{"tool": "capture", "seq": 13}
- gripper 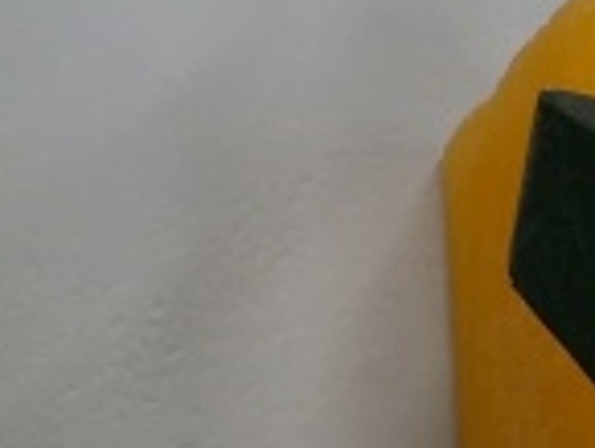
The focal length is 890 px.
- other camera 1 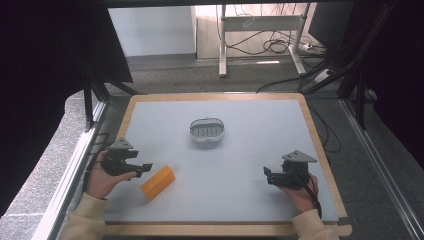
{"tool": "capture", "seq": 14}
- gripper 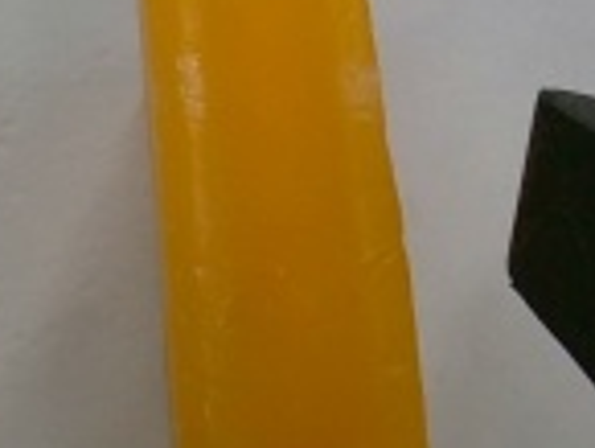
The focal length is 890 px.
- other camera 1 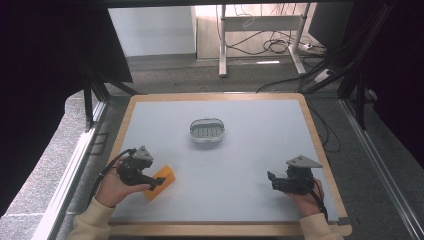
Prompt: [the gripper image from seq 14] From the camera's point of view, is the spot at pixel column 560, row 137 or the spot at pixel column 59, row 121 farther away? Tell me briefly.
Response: The spot at pixel column 59, row 121, it's more distant.

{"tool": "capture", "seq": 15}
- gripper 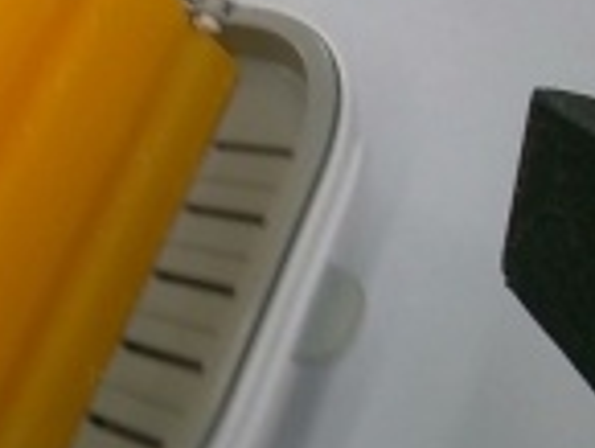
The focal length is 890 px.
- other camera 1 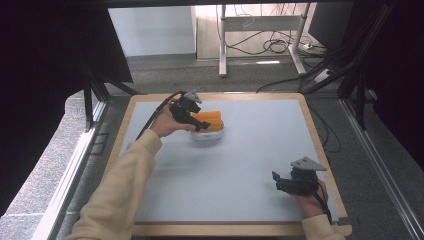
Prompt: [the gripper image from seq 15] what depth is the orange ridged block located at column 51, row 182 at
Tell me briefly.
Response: Somewhere near 178 mm.

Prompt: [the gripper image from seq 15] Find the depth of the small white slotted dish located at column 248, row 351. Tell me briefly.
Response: The depth is 183 mm.

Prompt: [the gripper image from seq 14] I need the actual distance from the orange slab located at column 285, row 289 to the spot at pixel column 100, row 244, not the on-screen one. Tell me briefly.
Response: 71 mm

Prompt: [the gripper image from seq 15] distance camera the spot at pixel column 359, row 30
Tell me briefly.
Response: Estimated at 255 mm.

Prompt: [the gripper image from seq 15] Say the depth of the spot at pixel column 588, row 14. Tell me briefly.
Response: About 263 mm from the camera.

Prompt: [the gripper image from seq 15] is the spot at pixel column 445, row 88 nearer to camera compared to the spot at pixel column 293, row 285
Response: no

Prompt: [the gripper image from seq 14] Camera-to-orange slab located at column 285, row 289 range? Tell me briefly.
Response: Roughly 106 mm.

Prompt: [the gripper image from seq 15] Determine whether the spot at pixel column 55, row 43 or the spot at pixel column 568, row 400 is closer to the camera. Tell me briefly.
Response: I'd say the spot at pixel column 55, row 43.

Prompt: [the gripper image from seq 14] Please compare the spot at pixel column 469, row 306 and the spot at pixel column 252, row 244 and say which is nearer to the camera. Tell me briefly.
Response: the spot at pixel column 252, row 244

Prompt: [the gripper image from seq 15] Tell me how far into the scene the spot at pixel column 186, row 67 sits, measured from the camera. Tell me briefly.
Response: Around 203 mm.

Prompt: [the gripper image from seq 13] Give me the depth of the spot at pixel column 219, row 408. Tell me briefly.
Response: Depth: 170 mm.

